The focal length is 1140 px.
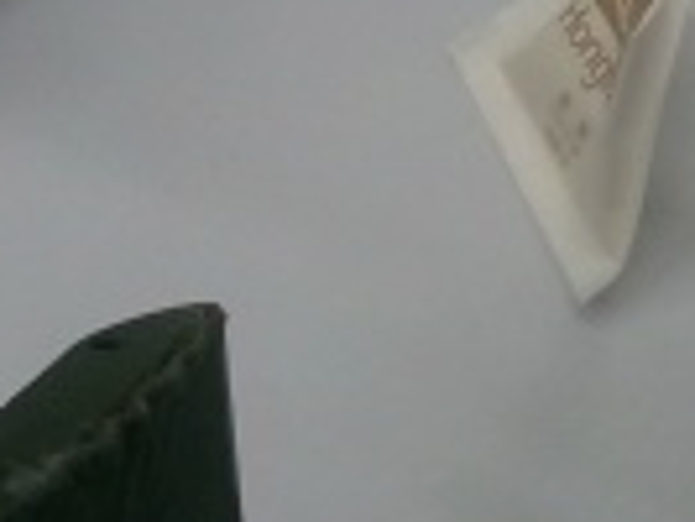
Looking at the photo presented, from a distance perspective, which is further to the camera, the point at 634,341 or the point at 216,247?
the point at 216,247

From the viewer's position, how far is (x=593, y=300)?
0.172 metres

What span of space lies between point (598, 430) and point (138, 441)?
0.091 metres

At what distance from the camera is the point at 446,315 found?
0.584 feet

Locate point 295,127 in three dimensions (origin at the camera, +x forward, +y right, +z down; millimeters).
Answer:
(213, -9, -24)

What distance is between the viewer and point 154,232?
0.682 ft

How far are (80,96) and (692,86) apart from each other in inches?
4.69

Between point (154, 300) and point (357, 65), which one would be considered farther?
point (357, 65)

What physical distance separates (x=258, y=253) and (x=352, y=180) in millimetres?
21

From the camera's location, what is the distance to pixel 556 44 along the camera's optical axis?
195 mm

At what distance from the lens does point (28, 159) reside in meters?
0.229

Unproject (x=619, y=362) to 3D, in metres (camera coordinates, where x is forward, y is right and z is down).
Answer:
(0.164, 0.040, 0.015)

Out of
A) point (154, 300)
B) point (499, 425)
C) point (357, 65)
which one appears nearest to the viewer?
point (499, 425)

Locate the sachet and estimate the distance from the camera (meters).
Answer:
[593, 96], 0.180 meters

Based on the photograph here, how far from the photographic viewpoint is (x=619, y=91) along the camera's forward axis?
0.171 m

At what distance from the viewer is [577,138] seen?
183 mm

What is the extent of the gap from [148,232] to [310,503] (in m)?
0.065

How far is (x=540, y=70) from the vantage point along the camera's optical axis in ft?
0.653
